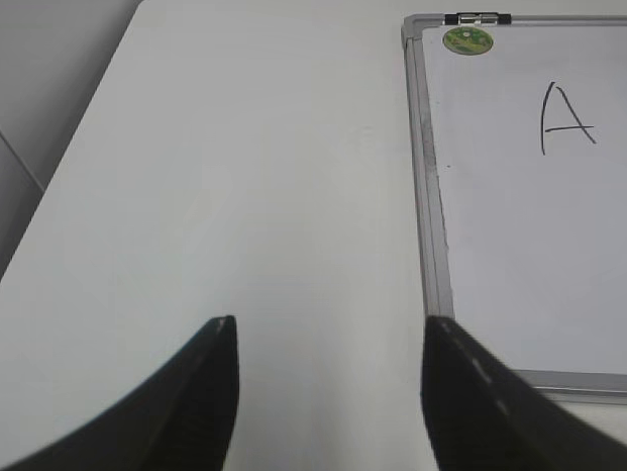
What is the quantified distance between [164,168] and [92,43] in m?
0.24

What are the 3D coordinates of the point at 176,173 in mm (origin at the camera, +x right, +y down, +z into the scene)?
(-126, -57, 454)

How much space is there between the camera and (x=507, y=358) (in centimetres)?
33.8

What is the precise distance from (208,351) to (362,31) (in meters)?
0.55

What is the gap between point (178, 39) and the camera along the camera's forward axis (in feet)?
1.91

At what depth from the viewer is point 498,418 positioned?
77mm

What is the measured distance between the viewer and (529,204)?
0.41 m

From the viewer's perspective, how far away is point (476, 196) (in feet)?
1.38

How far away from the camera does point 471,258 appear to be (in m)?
0.39

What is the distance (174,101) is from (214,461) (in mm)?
470

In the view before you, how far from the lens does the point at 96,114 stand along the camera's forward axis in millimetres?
508

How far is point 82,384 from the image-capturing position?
1.117 ft

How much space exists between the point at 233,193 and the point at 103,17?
34.1 cm

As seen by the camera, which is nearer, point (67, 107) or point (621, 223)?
point (621, 223)

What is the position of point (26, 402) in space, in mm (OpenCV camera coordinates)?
(-190, 110, 334)

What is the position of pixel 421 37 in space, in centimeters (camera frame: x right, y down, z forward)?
(12.3, -22.5, 56.3)

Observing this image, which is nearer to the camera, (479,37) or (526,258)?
(526,258)

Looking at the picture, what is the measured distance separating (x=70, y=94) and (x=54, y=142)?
6.2 centimetres

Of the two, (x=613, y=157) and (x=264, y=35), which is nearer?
(x=613, y=157)

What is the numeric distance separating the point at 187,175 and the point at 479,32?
0.37 meters

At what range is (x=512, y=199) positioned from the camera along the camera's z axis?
418 millimetres
